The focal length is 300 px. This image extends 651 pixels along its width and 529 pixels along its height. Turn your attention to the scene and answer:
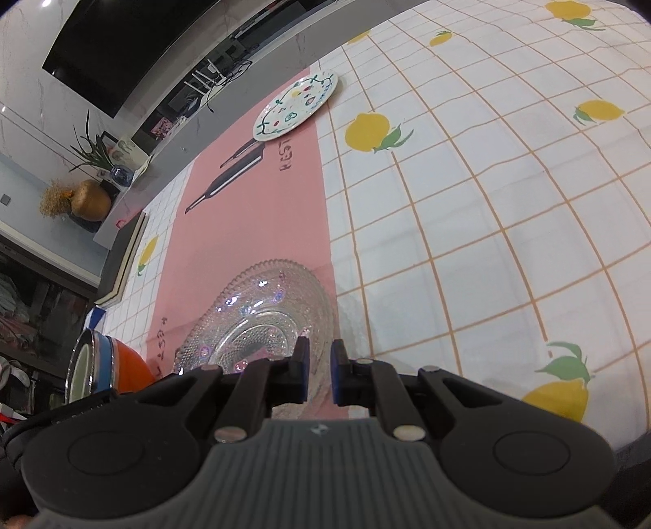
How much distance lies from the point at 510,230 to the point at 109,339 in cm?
36.9

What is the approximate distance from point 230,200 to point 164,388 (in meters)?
0.329

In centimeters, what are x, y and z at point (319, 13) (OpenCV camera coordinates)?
(-0.8, -126.1, 107.6)

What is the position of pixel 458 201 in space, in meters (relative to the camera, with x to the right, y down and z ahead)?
(0.091, -0.048, 0.183)

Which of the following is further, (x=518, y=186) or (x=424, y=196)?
(x=424, y=196)

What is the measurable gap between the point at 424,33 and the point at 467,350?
15.91 inches

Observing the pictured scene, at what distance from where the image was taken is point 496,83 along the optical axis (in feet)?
0.657

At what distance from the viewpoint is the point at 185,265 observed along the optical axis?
0.373 m

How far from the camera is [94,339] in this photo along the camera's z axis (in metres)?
0.241

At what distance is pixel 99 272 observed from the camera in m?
2.188

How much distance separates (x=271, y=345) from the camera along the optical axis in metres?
0.184

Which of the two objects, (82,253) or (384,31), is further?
(82,253)

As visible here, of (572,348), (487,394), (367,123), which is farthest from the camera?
(367,123)

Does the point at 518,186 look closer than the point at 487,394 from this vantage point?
No

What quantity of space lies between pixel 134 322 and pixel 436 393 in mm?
474

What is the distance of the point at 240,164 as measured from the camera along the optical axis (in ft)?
1.323

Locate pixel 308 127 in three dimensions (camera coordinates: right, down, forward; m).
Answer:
(-0.015, -0.176, 0.337)

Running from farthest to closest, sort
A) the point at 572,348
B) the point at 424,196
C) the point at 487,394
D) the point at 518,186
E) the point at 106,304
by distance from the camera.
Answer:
the point at 106,304 → the point at 424,196 → the point at 518,186 → the point at 572,348 → the point at 487,394

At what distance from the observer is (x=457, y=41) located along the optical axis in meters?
0.255

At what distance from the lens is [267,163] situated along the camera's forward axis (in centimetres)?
35.5

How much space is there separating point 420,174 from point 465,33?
0.243 meters

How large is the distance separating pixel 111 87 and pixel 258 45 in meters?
0.890

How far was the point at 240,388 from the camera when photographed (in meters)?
0.076
